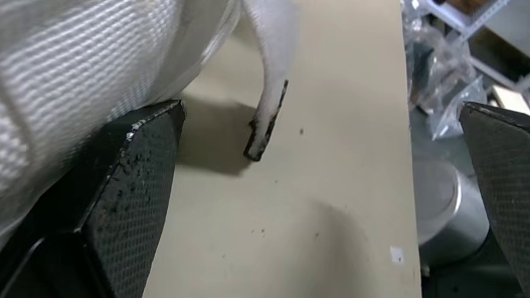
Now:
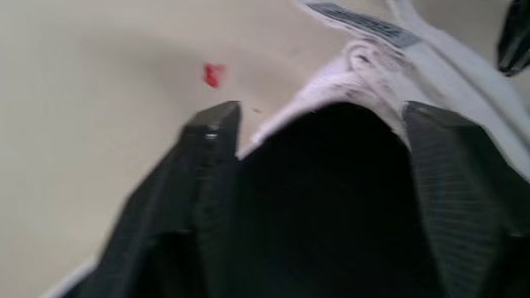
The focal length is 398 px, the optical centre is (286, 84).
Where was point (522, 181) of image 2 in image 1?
on the gripper
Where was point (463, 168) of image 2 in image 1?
on the gripper
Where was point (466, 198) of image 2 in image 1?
on the gripper
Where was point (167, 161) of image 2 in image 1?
on the gripper
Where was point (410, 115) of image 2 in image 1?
on the gripper
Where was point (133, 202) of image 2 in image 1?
on the gripper
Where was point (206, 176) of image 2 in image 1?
on the gripper
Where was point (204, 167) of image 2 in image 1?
on the gripper
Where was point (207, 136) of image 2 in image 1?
on the gripper
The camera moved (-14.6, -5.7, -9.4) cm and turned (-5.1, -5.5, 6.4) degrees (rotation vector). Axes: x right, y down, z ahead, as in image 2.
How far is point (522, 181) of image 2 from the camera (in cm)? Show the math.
Same point in image 1: it moves with the camera, so can't triangulate
Depth by eye ≈ 6.7 cm
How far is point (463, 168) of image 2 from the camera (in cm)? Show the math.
Same point in image 1: it moves with the camera, so can't triangulate
Depth by eye ≈ 7.0 cm
